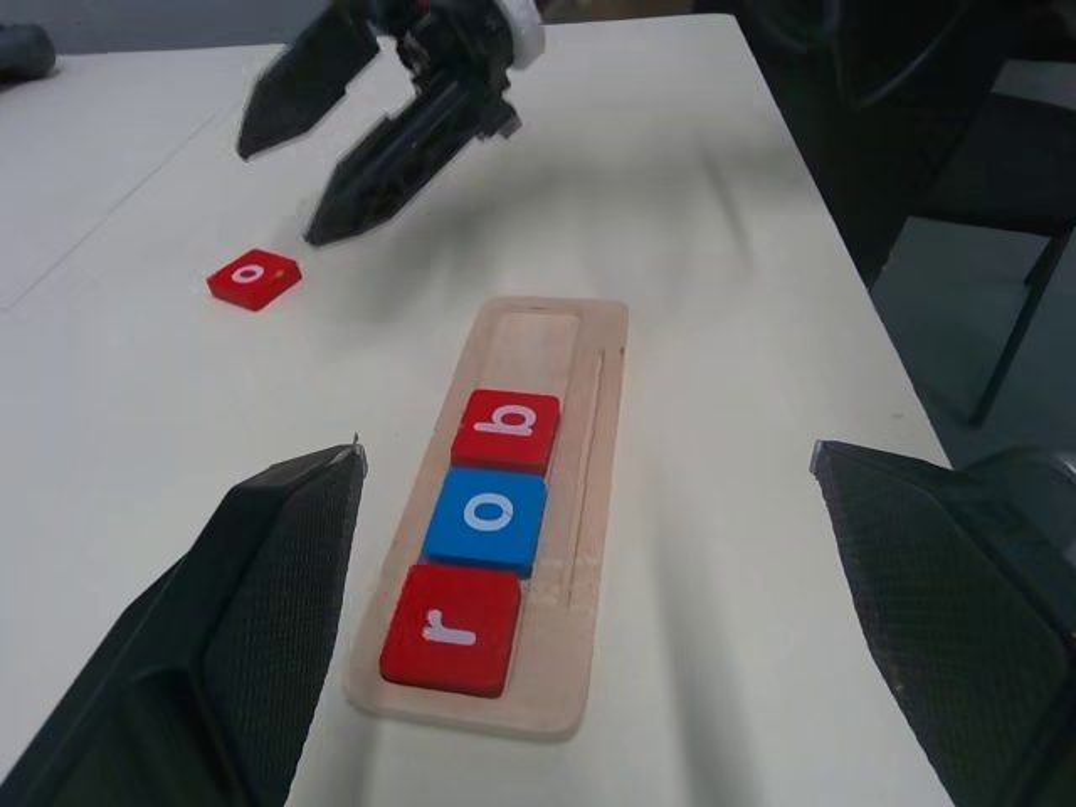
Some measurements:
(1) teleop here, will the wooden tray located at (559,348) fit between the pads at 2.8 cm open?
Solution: No.
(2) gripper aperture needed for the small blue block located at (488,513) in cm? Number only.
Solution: 3.0
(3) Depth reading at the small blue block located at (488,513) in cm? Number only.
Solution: 18.7
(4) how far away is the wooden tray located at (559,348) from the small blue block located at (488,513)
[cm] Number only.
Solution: 8.3
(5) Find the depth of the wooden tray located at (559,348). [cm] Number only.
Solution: 24.9
